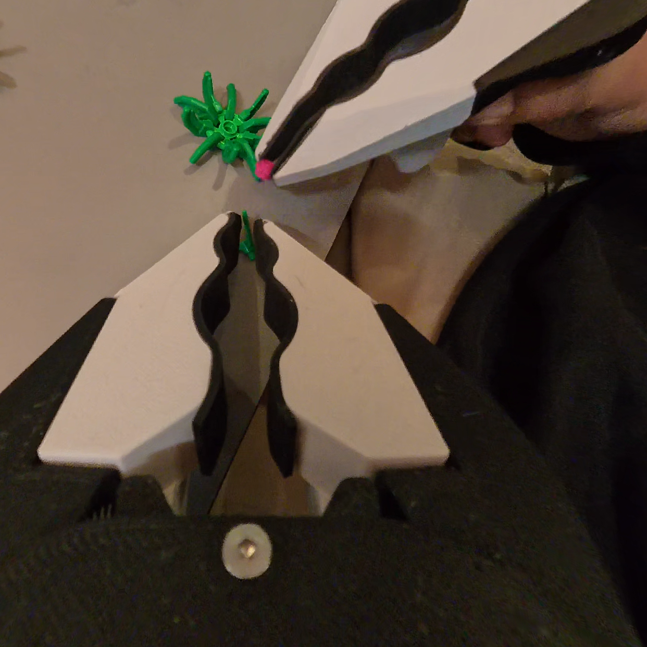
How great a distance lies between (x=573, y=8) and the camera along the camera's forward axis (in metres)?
0.12

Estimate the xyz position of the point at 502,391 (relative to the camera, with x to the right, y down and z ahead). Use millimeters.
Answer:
(65, 23, 179)

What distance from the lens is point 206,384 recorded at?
0.248 feet

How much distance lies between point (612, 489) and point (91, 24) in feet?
0.81

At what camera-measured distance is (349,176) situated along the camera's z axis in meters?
0.19

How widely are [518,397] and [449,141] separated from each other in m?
0.14

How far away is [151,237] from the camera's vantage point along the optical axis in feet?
0.46

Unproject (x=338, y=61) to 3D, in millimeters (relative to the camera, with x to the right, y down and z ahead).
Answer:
(4, -86, 129)

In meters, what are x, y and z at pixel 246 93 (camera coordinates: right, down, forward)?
(-0.035, -0.104, 0.172)

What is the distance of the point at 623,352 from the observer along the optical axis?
6.58 inches

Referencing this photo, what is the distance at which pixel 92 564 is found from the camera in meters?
0.05

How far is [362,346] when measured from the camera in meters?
0.09

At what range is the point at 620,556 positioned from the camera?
0.486 feet

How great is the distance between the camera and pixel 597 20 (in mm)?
119

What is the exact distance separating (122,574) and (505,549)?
4.8 centimetres
